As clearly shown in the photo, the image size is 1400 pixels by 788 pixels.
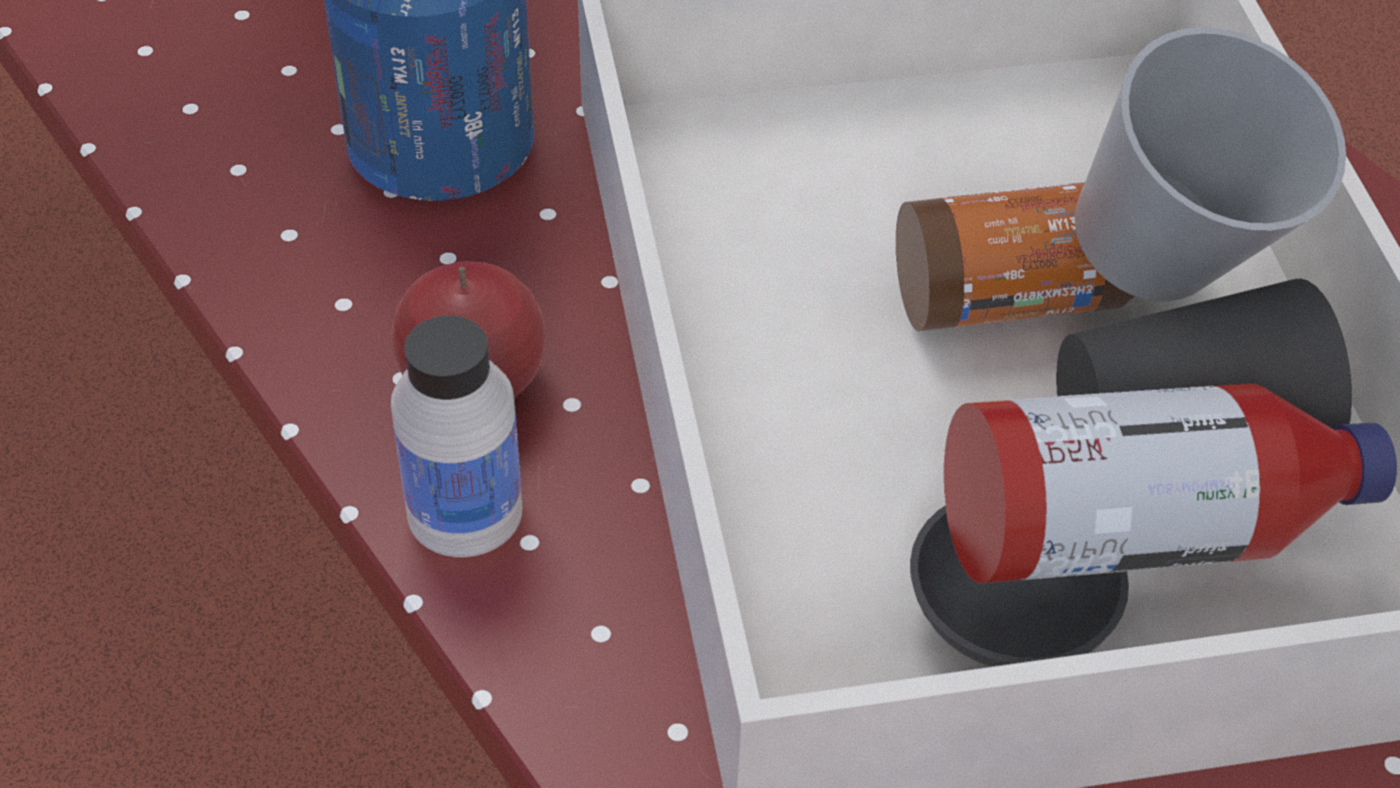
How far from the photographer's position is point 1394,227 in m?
0.912

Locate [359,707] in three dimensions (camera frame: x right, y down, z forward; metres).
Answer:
(-0.259, 0.238, 1.515)

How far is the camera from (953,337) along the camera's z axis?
2.810ft

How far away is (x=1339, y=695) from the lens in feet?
2.288

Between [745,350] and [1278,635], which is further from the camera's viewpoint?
[745,350]

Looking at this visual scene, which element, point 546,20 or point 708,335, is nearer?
point 708,335

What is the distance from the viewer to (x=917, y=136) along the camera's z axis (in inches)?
37.14

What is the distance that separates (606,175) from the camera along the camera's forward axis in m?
0.877

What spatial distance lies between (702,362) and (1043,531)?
20.7 cm

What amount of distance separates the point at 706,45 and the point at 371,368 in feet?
0.750

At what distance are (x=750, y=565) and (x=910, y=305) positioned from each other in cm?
15.1

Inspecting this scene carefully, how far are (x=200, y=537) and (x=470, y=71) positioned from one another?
86.2cm

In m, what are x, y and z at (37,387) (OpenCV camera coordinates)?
(-0.573, -0.006, 1.724)

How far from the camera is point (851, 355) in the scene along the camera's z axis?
849 millimetres

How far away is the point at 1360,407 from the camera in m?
0.828

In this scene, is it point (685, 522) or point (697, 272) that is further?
point (697, 272)

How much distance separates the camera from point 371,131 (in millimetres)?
883
